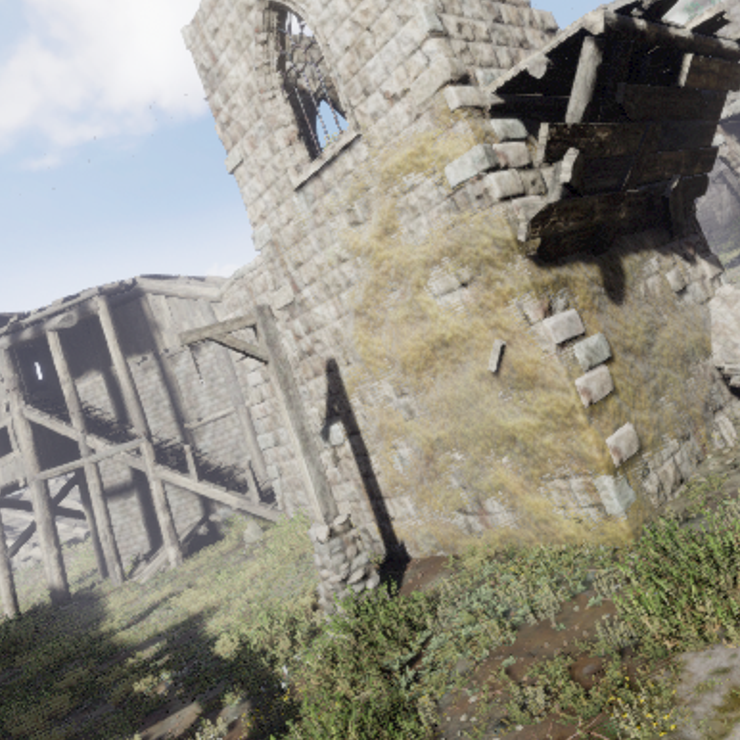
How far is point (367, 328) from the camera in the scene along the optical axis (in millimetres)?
10610

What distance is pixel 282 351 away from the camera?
33.1ft

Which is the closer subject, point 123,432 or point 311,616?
point 311,616

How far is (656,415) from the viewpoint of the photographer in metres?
8.82

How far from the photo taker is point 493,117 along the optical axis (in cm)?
819

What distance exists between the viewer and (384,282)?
9.93 m

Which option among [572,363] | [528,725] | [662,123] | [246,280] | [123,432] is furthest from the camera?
[123,432]

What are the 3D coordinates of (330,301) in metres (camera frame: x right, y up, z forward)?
(-0.70, 1.29, 11.21)

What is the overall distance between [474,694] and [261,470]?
1706cm

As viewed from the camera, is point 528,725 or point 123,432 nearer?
point 528,725

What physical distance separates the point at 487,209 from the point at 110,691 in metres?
10.9

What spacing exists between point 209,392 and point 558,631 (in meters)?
18.7

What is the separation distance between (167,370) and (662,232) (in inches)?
746

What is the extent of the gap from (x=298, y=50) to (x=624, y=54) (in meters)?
8.84

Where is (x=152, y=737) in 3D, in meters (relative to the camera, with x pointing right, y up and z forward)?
(-3.14, -5.26, 10.18)

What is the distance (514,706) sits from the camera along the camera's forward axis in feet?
19.9

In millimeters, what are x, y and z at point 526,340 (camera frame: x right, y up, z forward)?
(2103, 426, 8119)

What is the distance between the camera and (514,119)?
8.37 metres

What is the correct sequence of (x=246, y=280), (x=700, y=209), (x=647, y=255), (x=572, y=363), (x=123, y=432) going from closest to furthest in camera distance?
1. (x=572, y=363)
2. (x=647, y=255)
3. (x=246, y=280)
4. (x=123, y=432)
5. (x=700, y=209)

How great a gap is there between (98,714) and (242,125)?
1090 centimetres

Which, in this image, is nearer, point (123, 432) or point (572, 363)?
point (572, 363)

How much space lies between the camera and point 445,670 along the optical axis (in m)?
7.59

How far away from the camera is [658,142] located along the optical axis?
29.3 ft
